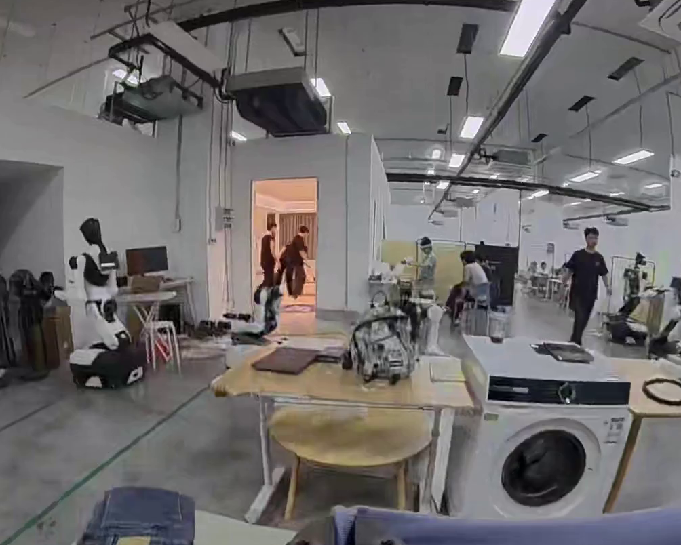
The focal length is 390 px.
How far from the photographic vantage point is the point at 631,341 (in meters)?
5.129

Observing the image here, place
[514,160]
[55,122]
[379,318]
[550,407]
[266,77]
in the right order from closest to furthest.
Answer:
[550,407]
[379,318]
[55,122]
[266,77]
[514,160]

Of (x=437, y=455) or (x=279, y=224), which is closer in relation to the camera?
(x=437, y=455)

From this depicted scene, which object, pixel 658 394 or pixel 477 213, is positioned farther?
pixel 477 213

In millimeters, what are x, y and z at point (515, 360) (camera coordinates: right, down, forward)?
(675, 315, 1356)

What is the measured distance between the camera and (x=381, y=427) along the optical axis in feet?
5.469

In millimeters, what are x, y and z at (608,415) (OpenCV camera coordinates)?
(978, 468, 1108)

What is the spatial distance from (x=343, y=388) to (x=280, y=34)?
271.16 inches

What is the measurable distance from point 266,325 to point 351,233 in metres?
3.040

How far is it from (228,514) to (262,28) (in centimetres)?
713.0

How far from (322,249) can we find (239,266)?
4.739 feet

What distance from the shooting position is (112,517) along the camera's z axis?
68.7 cm

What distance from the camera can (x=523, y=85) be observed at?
4.685m

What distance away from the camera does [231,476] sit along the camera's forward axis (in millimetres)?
1863

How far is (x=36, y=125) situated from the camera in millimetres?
3363

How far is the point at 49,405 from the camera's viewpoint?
258.7cm

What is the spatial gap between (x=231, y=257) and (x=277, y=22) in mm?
4198

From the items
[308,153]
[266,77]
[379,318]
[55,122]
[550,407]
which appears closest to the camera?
[550,407]

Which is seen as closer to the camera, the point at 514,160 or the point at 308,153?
the point at 308,153

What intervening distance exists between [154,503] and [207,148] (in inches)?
225.45

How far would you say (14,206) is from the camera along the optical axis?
3.986 m

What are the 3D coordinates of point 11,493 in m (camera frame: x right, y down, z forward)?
(-1.880, 1.125, 1.389)

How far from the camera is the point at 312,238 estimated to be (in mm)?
6623
